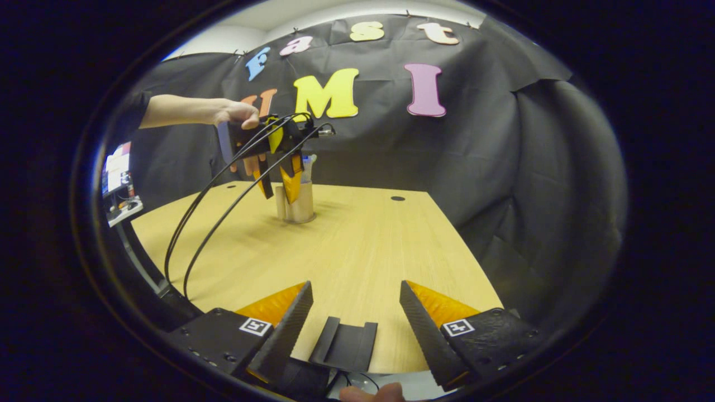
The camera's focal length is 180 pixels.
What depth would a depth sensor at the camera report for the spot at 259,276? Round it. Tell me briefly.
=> 23 centimetres, roughly.
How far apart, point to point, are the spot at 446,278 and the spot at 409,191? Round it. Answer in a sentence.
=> That's roughly 55 centimetres.
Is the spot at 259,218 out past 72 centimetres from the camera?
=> Nope
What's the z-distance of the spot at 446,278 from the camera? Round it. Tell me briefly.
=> Estimated at 23 centimetres.
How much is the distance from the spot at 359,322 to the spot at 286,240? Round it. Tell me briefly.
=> approx 25 centimetres
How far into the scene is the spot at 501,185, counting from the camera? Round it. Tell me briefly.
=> Roughly 60 centimetres from the viewpoint.
